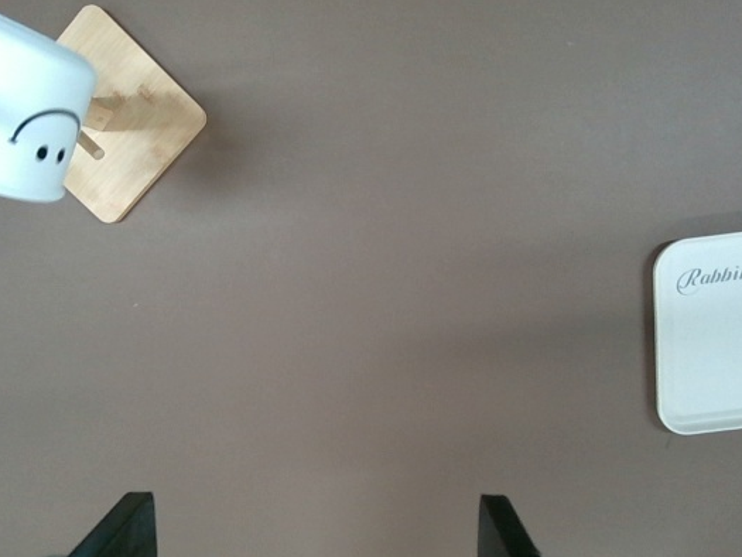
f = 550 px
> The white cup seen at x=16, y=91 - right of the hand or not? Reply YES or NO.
NO
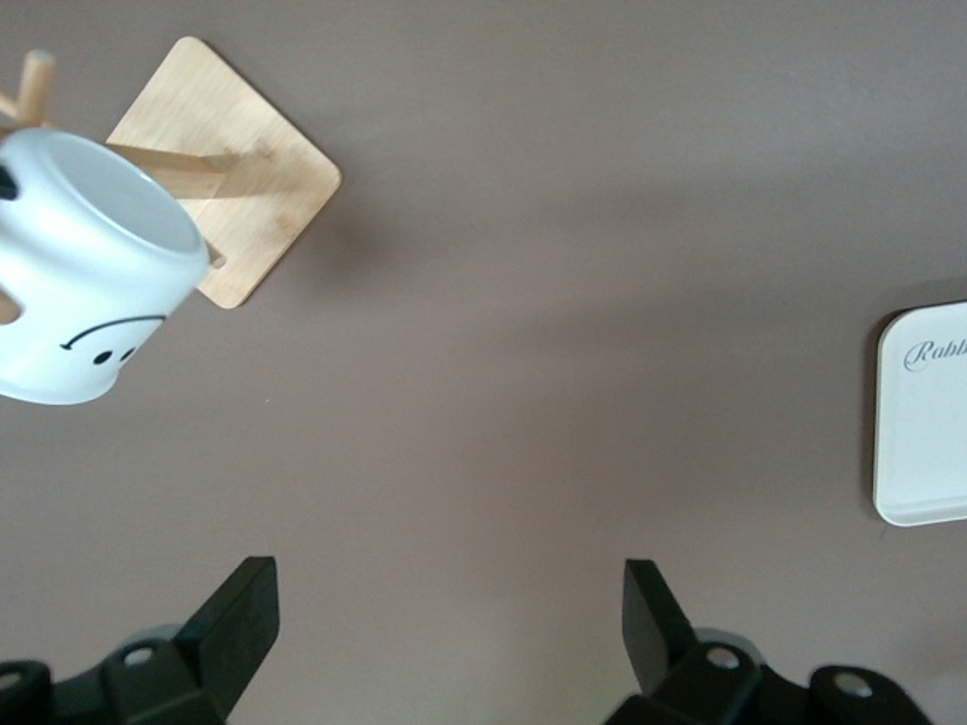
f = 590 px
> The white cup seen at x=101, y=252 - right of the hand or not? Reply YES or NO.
NO
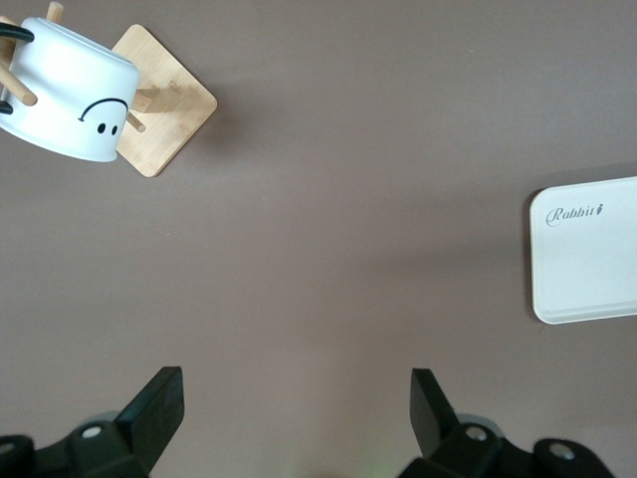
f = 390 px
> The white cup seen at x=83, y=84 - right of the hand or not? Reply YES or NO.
NO
